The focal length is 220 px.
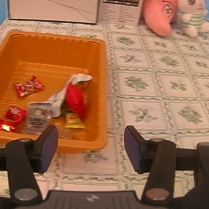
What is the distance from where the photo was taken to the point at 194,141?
389 millimetres

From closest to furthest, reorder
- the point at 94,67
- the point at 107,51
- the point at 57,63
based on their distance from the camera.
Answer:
the point at 94,67 < the point at 57,63 < the point at 107,51

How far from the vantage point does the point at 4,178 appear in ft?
0.950

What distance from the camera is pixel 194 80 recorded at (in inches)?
20.27

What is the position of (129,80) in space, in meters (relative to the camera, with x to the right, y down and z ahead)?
(0.054, -0.052, 0.485)

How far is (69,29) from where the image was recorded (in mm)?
604

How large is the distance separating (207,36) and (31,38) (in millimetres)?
588

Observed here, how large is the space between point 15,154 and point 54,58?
412mm

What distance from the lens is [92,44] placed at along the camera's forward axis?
1.507 ft

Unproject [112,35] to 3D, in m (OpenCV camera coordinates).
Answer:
(0.023, -0.192, 0.609)

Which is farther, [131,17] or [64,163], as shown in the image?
[131,17]

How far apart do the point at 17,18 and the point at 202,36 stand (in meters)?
0.615

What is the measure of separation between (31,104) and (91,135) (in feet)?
0.413

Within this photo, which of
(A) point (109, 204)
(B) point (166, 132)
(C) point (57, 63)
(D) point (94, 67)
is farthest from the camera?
(C) point (57, 63)

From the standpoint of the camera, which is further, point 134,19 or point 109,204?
point 134,19

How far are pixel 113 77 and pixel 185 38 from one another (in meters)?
0.343

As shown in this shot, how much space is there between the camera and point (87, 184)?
1.018 ft

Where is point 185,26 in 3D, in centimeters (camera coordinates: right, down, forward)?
(26.5, -24.4, 66.5)

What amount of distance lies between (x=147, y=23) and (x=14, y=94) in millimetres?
465

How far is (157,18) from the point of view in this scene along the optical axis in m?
0.629

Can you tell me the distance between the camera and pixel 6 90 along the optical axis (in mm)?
406

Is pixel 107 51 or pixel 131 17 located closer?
pixel 107 51

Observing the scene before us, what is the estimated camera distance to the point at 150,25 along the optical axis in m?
0.645
